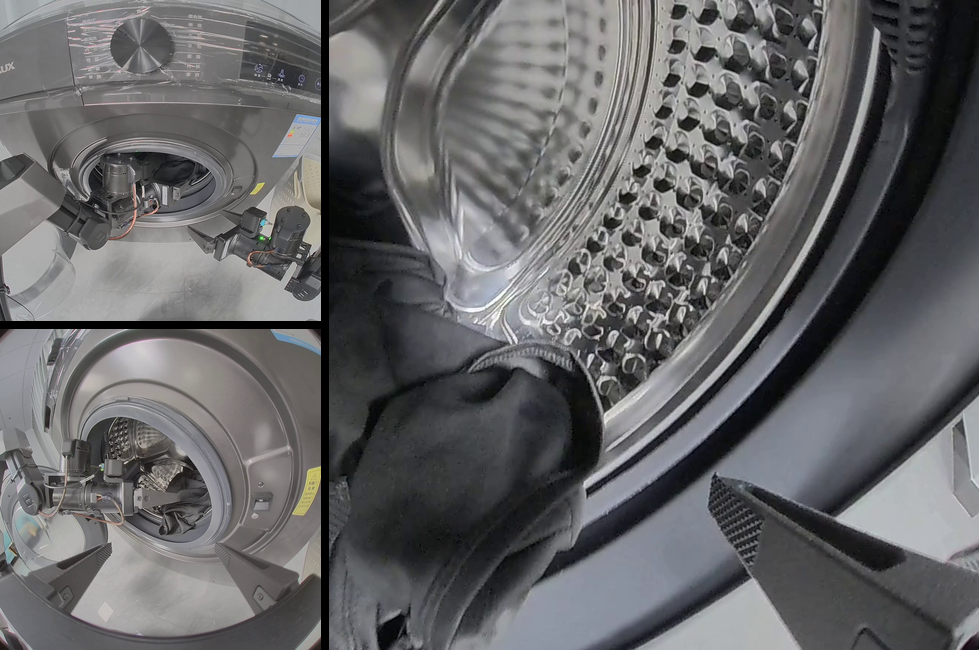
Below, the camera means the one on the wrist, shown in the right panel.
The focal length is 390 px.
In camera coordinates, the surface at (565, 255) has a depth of 375mm.
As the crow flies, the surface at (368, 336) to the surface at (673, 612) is 181mm.
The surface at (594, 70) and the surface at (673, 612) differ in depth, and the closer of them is the surface at (673, 612).
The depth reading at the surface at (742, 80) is 244mm.
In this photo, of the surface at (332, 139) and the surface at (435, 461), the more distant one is the surface at (332, 139).
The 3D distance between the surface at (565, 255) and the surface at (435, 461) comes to 285mm.
